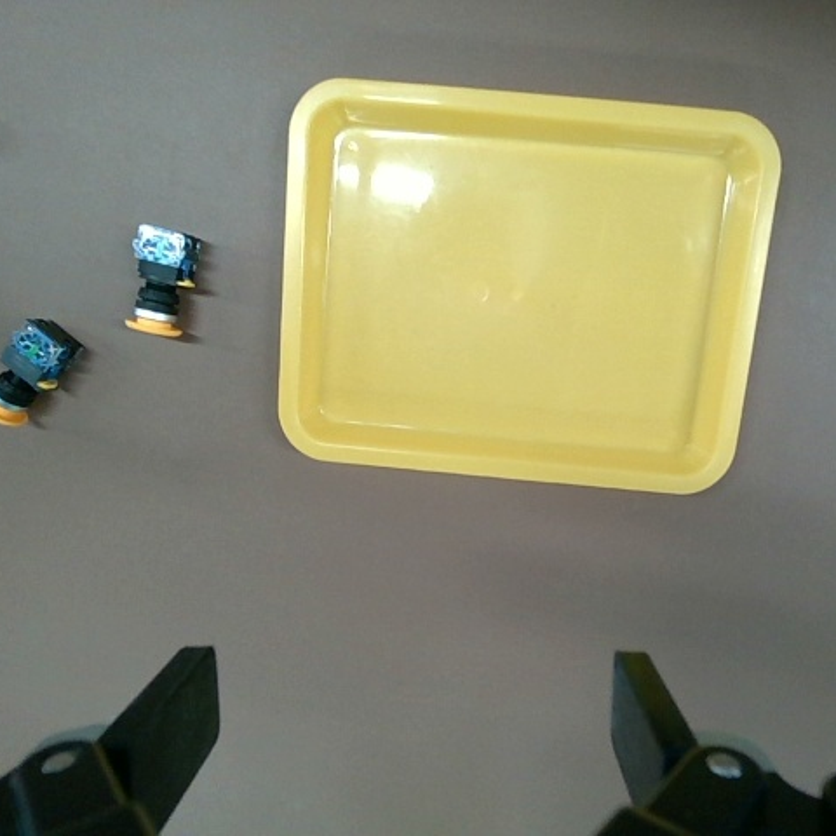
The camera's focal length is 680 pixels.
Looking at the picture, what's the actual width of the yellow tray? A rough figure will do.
335 millimeters
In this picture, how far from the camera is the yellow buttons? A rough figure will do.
495 millimeters
